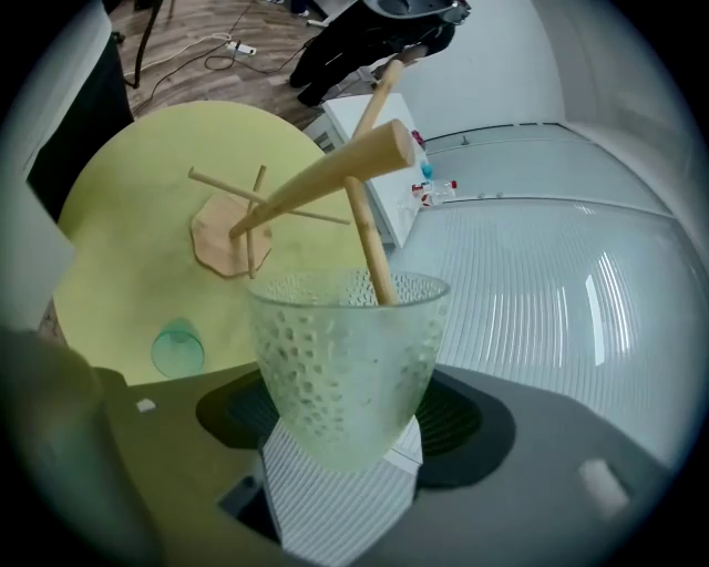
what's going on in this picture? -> a gripper is holding a dimpled, see-through cup near a wooden peg stand on a round yellow-green table, with cables on the floor and some dark stuff in the background.
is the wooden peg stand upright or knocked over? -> it's standing upright on its base.
Quick one: pixel (277, 248) nearer the lens than pixel (475, 219)? -> Yes.
the depth at the wooden mug tree at (291, 197) in mm? Just the number. -> 119
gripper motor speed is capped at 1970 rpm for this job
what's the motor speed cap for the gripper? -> it's capped at 1970 rpm.
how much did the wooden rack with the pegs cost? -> can't tell from the photo
